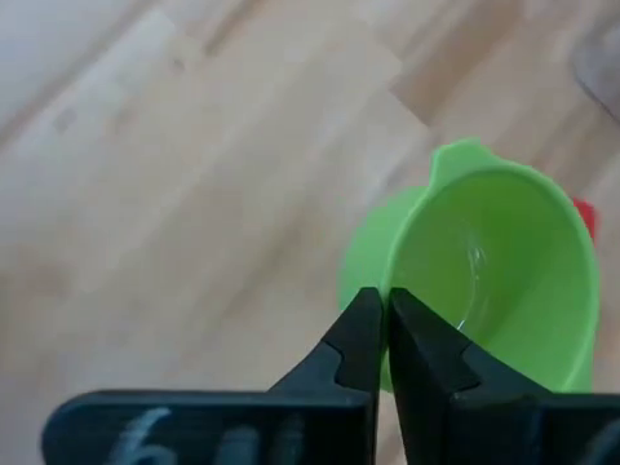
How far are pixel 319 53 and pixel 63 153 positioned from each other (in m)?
0.168

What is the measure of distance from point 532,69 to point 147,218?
0.964ft

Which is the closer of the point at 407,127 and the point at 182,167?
the point at 182,167

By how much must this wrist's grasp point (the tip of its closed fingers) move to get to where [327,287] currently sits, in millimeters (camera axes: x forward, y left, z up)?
(170, 8, -16)

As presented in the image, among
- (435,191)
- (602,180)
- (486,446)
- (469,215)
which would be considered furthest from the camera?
(602,180)

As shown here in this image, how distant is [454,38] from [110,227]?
26.4cm

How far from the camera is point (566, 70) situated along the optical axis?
1.009ft

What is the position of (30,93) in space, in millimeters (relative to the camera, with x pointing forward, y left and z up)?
(254, 159, 79)

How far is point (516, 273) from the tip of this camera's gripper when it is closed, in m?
0.064

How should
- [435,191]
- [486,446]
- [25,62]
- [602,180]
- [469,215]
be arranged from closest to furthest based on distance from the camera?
[486,446], [435,191], [469,215], [25,62], [602,180]

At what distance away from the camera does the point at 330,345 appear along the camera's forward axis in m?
0.072

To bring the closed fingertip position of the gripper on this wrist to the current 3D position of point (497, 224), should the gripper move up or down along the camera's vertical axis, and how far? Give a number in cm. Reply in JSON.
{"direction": "up", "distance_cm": 2.3}

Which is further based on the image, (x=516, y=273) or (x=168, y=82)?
(x=168, y=82)

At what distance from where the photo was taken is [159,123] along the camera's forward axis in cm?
26.4

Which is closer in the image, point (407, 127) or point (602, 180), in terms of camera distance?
point (407, 127)

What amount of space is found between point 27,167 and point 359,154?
0.197 m

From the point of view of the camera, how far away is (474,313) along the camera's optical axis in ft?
0.491

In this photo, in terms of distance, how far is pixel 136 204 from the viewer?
261 mm

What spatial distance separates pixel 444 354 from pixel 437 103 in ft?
0.849

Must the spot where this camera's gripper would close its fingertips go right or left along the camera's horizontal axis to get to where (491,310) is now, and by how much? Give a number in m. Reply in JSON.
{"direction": "right", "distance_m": 0.047}

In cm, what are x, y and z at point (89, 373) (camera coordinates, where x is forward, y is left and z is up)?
(25.6, 12.9, -8.3)

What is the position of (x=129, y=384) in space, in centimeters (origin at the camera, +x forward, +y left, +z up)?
(25.9, 10.7, -9.1)

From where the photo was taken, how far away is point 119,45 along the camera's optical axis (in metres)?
0.261

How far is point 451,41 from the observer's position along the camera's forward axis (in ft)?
0.963

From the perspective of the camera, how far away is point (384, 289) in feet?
0.334

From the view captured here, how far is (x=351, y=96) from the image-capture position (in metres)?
0.282

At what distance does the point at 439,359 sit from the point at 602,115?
0.344 meters
